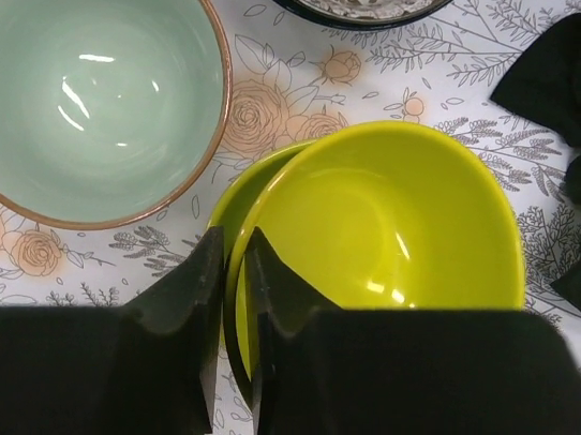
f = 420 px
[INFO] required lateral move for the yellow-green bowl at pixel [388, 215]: Right.
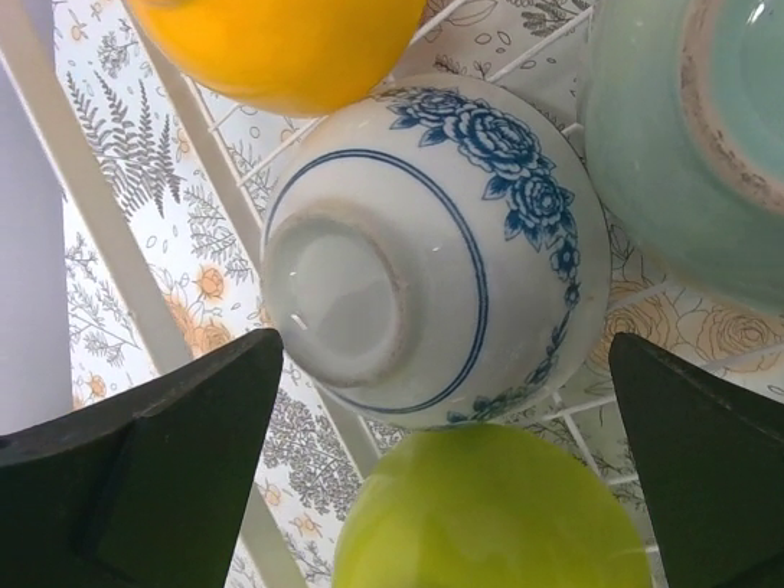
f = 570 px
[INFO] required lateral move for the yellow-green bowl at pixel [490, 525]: Right.
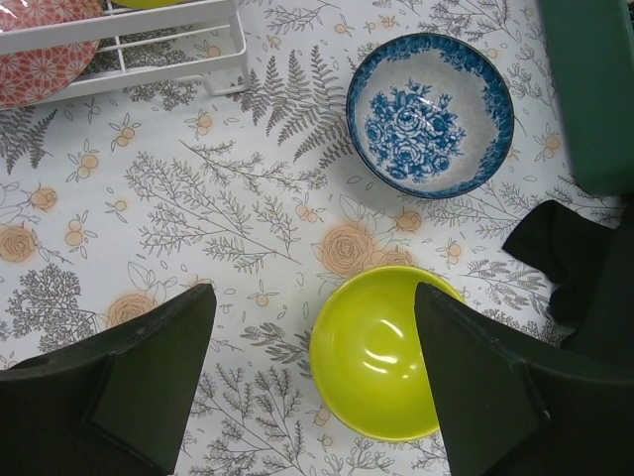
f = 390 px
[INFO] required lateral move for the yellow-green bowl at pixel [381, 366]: Right.
